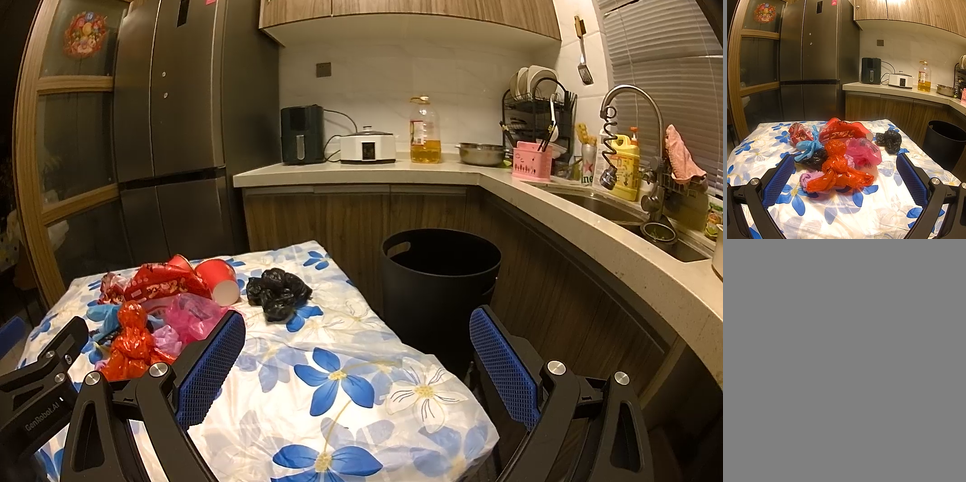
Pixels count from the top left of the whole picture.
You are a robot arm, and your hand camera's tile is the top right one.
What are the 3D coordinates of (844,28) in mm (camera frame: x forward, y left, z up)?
(911, 13, 832)

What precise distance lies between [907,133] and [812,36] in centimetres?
121.4

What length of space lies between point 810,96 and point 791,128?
0.743 m

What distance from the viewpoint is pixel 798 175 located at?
275 mm

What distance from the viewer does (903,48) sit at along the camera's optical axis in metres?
1.232

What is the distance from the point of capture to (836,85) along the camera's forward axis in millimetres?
992

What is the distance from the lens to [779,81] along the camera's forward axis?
1.216 meters

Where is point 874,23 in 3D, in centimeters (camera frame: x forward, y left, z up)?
(105.4, -31.8, 107.2)

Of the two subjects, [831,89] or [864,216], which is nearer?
[864,216]

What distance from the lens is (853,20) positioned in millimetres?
1043

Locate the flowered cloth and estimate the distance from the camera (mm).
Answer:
[845,216], 186 mm

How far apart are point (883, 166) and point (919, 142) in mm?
898

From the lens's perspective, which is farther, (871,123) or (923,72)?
(923,72)

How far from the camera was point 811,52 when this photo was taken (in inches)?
37.27

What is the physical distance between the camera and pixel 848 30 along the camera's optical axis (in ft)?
3.267

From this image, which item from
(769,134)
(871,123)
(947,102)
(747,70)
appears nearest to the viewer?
(769,134)

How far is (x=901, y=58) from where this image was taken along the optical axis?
1285 mm

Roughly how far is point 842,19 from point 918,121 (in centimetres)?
112.1
